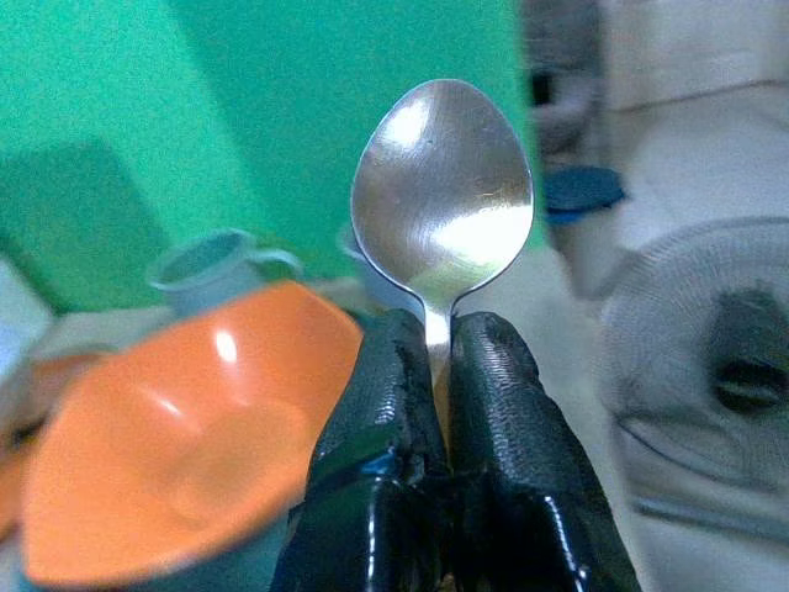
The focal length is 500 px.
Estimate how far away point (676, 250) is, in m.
0.668
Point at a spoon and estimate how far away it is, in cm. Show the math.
Position in the image: (441, 199)
Endpoints: (352, 222), (494, 277)
Span in the image = sqrt((494 - 352)^2 + (277 - 222)^2) = 152 px
Physical span ≈ 3.6 cm
Depth = focal length * physical span / span in the image = 500 * 3.6 / 152 = 11.8 cm
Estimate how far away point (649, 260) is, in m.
0.687
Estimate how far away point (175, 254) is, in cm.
40.5
